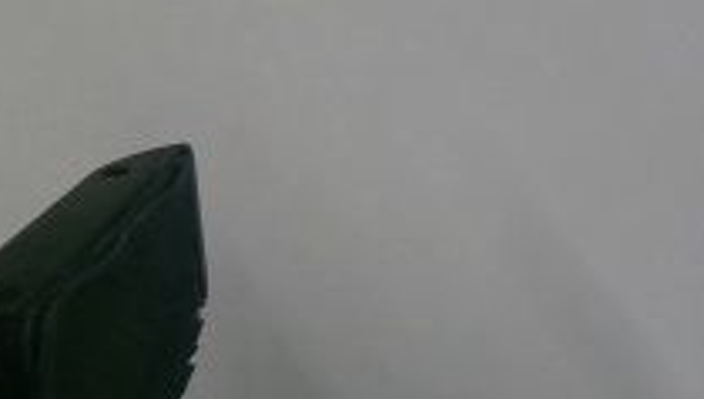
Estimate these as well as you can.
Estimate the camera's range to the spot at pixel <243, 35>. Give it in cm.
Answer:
The spot at pixel <243, 35> sits about 18.7 cm away.
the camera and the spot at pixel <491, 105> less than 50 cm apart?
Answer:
yes
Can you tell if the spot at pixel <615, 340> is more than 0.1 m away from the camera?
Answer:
yes
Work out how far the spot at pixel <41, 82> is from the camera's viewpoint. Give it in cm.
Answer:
16.4 cm from the camera.
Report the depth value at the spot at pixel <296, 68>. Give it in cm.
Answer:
I'd estimate 18.6 cm.
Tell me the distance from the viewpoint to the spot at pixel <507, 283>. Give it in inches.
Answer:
It's roughly 6.7 in from the lens.
